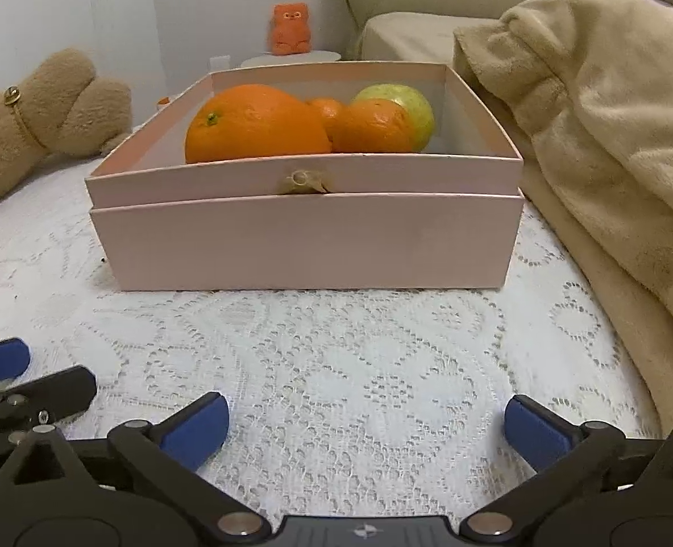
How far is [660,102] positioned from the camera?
165 millimetres

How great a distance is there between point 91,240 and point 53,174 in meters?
0.179

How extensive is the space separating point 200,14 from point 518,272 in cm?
164.8

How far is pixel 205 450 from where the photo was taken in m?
0.114

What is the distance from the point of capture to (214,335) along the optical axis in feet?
0.598

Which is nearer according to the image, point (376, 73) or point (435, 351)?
point (435, 351)

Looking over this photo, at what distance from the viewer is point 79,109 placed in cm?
32.8

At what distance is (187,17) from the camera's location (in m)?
1.357

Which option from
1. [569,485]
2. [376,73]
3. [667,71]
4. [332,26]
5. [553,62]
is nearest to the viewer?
[569,485]

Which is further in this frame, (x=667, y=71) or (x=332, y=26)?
(x=332, y=26)

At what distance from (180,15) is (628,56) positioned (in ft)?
5.423

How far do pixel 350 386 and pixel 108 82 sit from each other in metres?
0.367

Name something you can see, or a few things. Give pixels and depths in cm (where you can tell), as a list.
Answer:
- orange figurine (291, 29): 136.2 cm
- pink box (303, 239): 18.4 cm
- brown plush bear (19, 131): 30.6 cm
- green fruit (406, 103)

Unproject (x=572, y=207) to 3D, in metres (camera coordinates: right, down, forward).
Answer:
(0.133, -0.040, 0.213)

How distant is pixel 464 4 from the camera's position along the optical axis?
1144 mm

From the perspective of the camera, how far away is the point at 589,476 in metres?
0.061

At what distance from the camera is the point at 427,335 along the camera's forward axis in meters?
0.177

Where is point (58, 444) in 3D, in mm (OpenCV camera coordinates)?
(-59, 34, 69)
